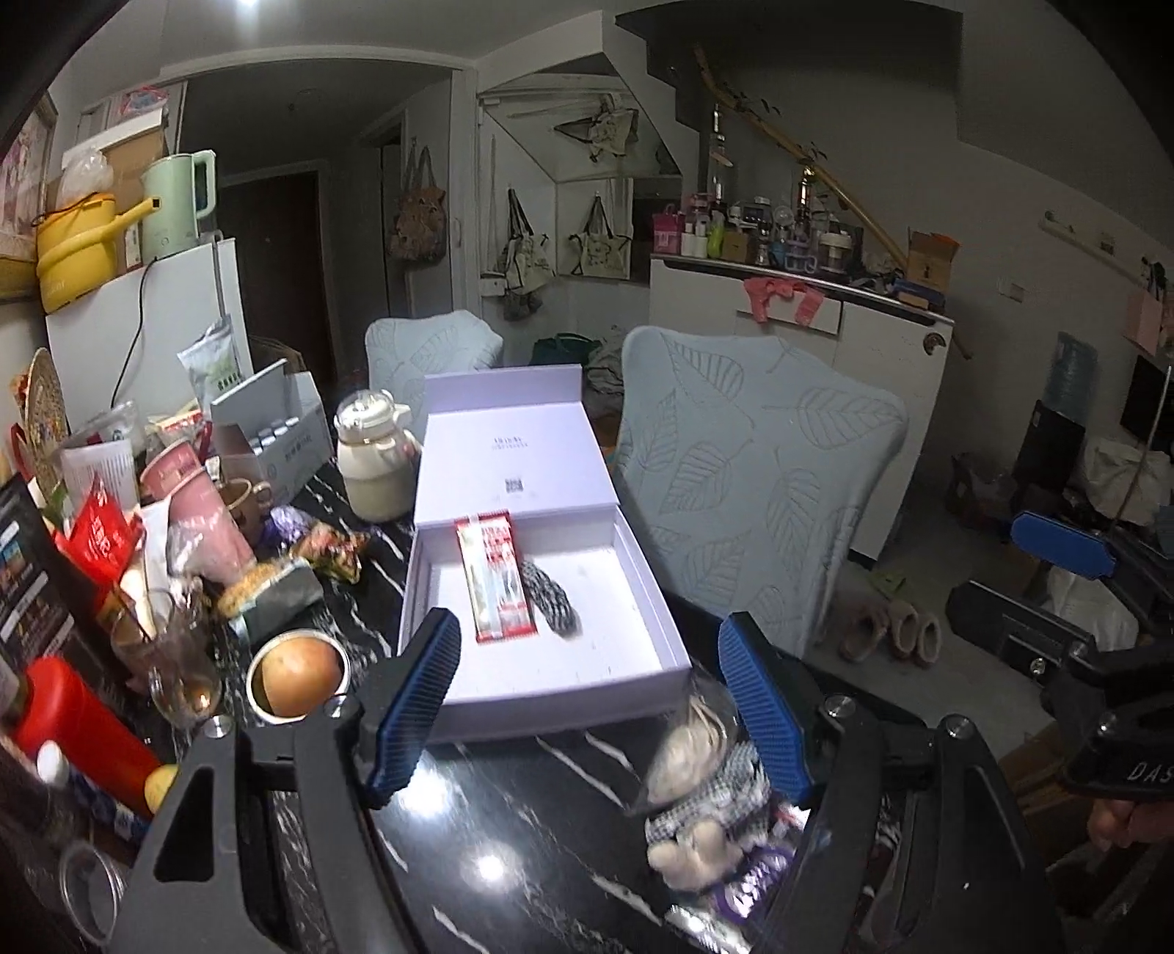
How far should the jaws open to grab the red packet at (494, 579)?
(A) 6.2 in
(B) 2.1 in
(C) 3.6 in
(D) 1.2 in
B
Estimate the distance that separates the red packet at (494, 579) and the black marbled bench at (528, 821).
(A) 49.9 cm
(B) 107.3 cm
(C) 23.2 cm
C
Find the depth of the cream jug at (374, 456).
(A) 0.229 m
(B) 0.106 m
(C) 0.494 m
C
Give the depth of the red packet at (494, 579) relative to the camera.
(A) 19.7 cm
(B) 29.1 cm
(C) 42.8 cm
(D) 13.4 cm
C
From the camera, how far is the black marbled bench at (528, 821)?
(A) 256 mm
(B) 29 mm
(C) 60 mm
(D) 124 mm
A
